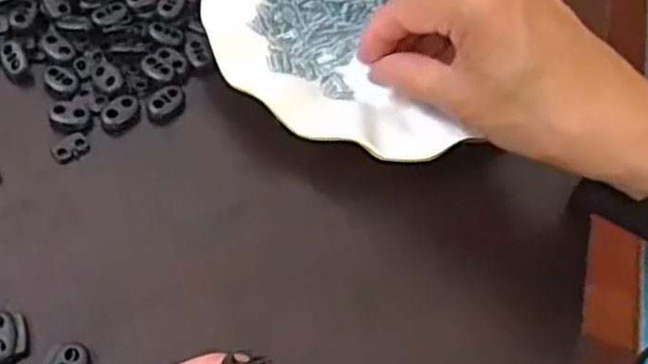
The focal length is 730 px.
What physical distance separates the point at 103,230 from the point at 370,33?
0.16m

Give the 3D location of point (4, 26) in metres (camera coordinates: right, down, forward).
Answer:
(-0.172, -0.083, 0.368)

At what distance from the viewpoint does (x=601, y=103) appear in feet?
0.98

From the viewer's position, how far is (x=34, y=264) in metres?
0.31

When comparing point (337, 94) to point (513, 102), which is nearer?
point (513, 102)

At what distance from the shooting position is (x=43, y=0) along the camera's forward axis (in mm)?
377

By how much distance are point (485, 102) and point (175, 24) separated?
0.18 meters

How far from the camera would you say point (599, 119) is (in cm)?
29.9

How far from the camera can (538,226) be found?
0.38 metres

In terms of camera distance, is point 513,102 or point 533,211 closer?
point 513,102

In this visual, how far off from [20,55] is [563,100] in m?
0.26

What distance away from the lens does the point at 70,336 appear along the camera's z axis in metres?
0.30

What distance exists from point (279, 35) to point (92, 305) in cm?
17.7

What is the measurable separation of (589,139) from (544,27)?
0.153 feet

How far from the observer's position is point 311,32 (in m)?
0.41

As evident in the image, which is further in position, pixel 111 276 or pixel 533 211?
pixel 533 211

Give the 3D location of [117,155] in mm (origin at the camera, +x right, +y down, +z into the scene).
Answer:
(-103, -13, 354)

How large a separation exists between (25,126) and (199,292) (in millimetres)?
122

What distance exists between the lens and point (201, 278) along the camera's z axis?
333 millimetres

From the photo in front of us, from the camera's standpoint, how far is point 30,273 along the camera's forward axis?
31.1cm

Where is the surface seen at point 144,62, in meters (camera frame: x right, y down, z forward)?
(-0.096, -0.063, 0.376)
